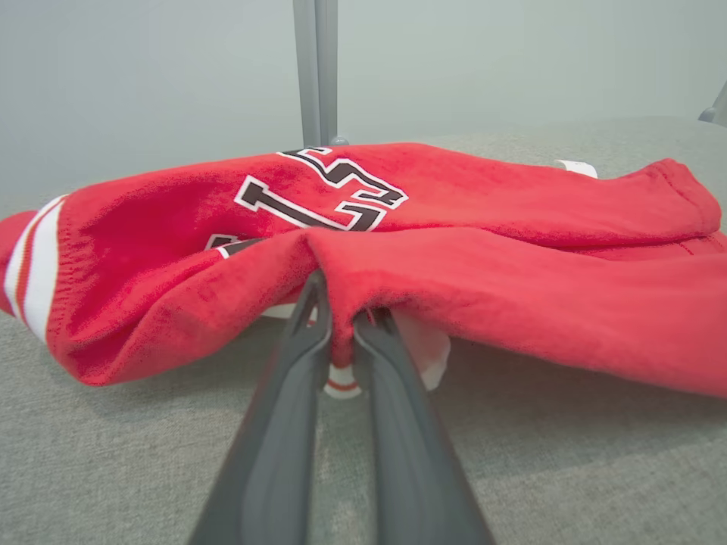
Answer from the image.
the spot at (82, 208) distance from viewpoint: 12.5 centimetres
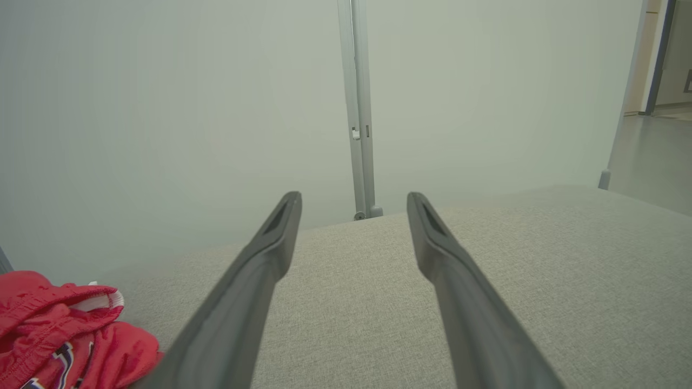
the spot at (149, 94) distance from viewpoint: 61.5 centimetres
